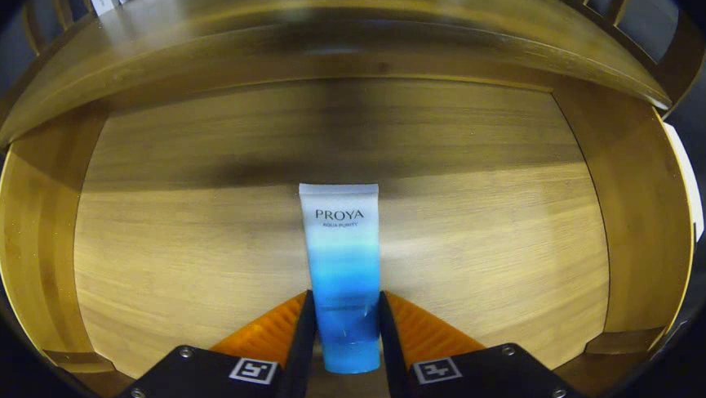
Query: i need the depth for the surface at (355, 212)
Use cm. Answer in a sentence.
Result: The distance between the lens and the surface at (355, 212) is 13.3 cm.
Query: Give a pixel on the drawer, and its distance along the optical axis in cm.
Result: (159, 239), 15.1 cm
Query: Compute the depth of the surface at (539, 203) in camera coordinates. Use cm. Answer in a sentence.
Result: The surface at (539, 203) is at a depth of 16.6 cm.
